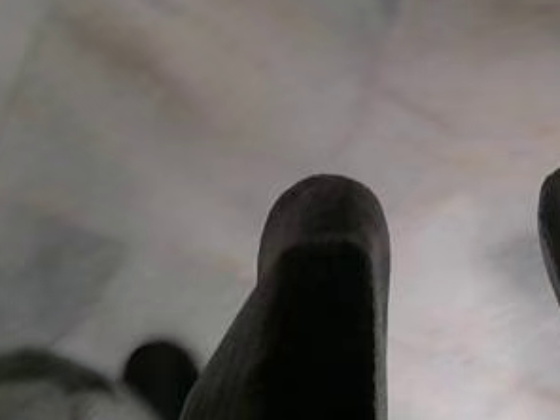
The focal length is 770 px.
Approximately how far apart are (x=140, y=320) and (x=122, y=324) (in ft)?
0.051

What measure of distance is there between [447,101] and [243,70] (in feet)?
0.583

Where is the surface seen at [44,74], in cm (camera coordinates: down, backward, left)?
(-11.4, -67.7, 19.6)

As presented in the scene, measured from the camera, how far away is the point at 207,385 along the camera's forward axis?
0.070 m

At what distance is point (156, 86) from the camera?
66.8 centimetres

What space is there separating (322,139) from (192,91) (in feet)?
0.386

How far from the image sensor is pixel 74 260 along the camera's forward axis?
665mm

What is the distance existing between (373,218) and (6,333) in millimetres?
628

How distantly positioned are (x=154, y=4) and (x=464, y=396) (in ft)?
1.406

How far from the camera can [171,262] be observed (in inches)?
25.96

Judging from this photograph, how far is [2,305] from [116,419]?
1.304 ft

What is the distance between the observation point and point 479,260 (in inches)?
25.41

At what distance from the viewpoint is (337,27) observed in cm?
66.0

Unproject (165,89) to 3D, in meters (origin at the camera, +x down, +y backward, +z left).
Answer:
(-0.102, -0.667, 0.095)

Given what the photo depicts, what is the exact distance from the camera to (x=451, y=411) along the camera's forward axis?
25.31 inches

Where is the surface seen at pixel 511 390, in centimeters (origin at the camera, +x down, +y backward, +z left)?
(15.7, -64.0, -20.0)

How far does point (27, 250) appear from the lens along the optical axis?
66.8 cm

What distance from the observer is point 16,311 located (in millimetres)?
666
